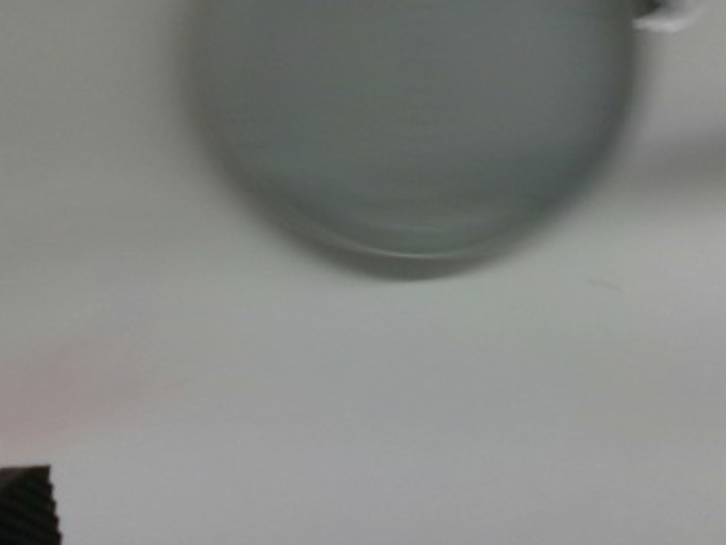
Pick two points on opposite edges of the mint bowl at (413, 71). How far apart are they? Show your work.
True size ≈ 19.0 cm
Edges: (182, 84), (633, 84)
Size in the image = 633 - 182 = 451 px
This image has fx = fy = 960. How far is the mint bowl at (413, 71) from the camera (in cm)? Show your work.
Depth = focal length · true size / size in the image = 960 · 19.0 / 451 = 40.4 cm
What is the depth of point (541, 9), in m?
0.422
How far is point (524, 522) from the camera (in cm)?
36.8
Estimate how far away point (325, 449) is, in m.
0.363
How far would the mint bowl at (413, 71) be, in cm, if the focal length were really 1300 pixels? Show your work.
Depth = focal length · true size / size in the image = 1300 · 19.0 / 451 = 54.8 cm
